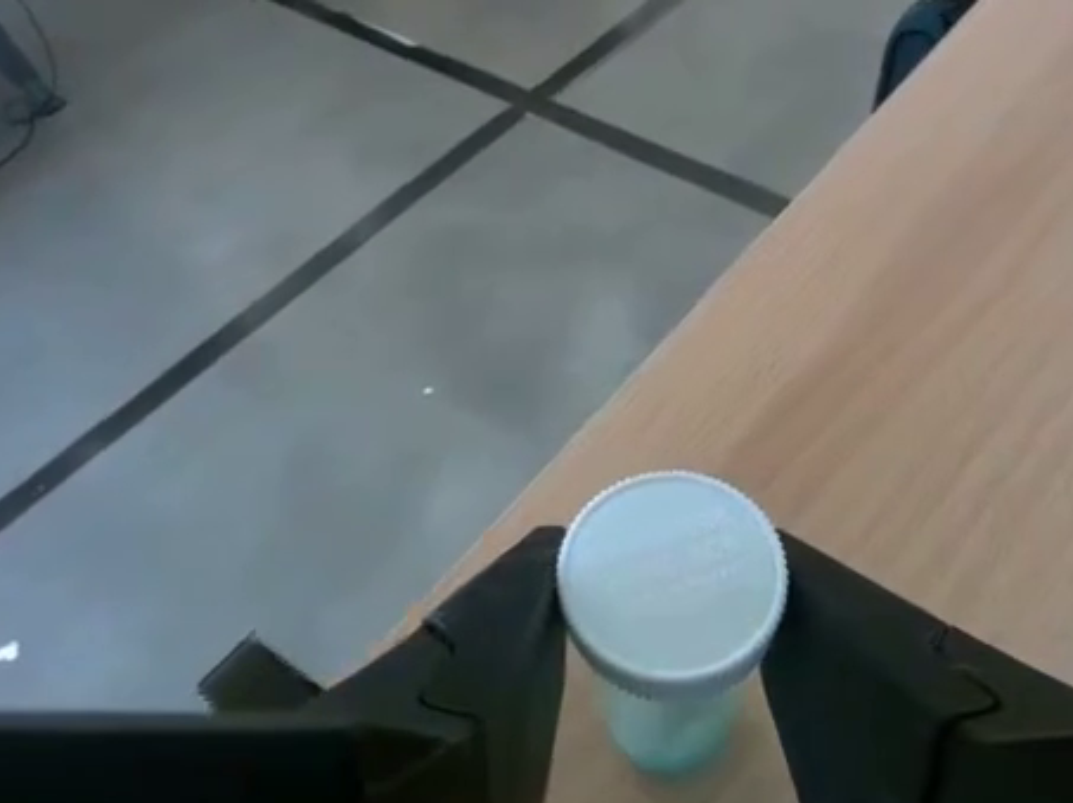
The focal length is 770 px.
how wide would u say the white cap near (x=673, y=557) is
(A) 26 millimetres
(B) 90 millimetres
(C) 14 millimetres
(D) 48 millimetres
(A)
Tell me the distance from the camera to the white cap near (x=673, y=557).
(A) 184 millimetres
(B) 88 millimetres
(B)
